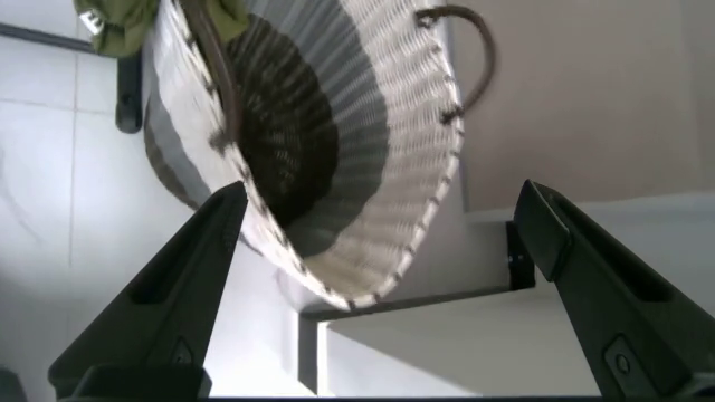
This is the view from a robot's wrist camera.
the surface at 515,146 camera depth (centimetres) = 98.0
camera-nearest of the surface at 696,47 and the surface at 440,142 = surface at 440,142
the surface at 416,289 depth beyond the surface at 323,76 (centimetres) = 32.3
the surface at 696,47 / the surface at 440,142 distance (centimetres) = 64.7
the surface at 18,160 depth (from camera) (centimetres) = 56.1
the surface at 35,51 depth value (centimetres) = 58.1
